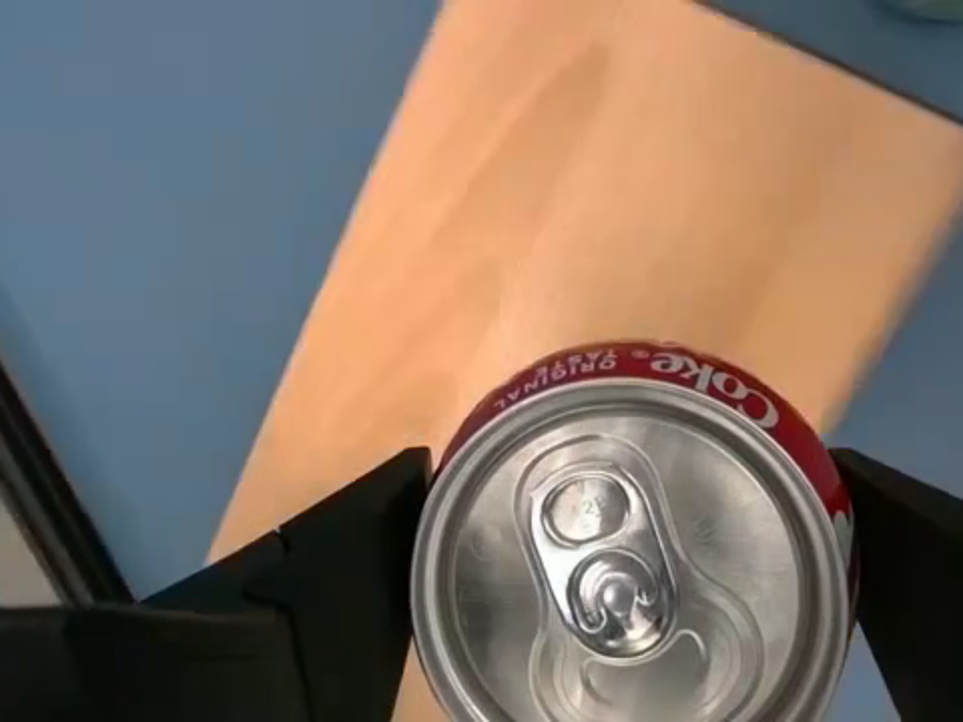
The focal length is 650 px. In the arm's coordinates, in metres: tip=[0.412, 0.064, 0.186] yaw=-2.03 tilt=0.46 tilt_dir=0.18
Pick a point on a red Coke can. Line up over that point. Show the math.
Red Coke can: pixel (636, 552)
Going straight down, the gripper lands at: (630, 481)
Offset right in the image: about 0.005 m
Offset up in the image: about -0.006 m
Image right, in the arm's axes = (cos(yaw), sin(yaw)) = (cos(-2.03), sin(-2.03)) = (-0.443, -0.896)
Image up, in the arm's axes = (-sin(yaw), cos(yaw)) = (0.896, -0.443)
Move = offset right * image right + offset up * image up = 0.005 * (-0.443, -0.896) + (-0.006) * (0.896, -0.443) = (-0.008, -0.002) m
New position = tip + move = (0.412, 0.064) + (-0.008, -0.002) = (0.404, 0.062) m
Distance to move = sqrt((-0.008)^2 + (-0.002)^2) = 0.008 m
Lined up to begin with (within 0.02 m)? 0.008 < 0.02, so yes
